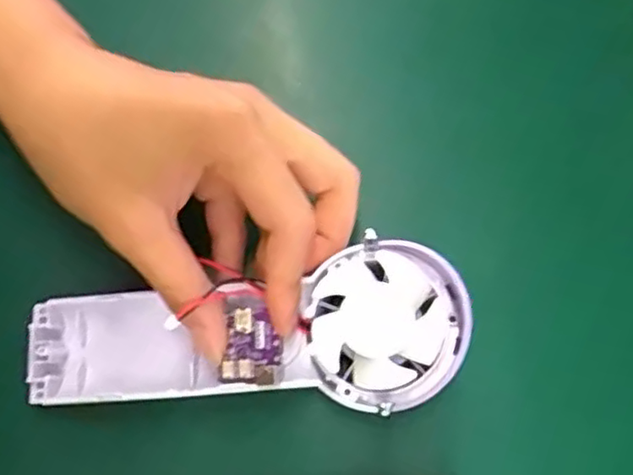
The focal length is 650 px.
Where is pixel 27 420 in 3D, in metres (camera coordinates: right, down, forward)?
(-0.139, 0.088, 0.313)

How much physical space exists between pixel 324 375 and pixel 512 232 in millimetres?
364

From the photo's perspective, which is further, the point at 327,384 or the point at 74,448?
the point at 74,448

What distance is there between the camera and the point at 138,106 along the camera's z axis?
22.9 cm

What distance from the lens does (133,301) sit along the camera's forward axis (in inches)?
10.45

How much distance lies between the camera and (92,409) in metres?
0.260

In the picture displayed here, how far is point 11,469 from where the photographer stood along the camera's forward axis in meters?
0.310

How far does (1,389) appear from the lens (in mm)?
312

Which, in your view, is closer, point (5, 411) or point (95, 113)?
point (95, 113)

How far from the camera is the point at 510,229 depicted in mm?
572

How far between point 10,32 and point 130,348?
13.1 centimetres

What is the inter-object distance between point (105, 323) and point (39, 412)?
0.262 feet

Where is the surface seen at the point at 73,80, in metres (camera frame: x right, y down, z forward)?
(-0.089, -0.057, 0.237)

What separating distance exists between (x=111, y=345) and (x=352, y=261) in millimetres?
108

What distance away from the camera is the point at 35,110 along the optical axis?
0.235m

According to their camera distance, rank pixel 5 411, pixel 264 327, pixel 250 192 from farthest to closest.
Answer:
pixel 5 411 > pixel 264 327 > pixel 250 192

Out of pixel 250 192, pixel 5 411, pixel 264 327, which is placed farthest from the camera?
pixel 5 411

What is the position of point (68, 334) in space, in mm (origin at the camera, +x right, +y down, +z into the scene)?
(-104, 41, 274)

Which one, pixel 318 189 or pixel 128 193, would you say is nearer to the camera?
pixel 128 193

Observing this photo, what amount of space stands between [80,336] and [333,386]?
4.35 inches

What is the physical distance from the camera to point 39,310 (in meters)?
0.273

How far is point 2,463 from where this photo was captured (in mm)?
310
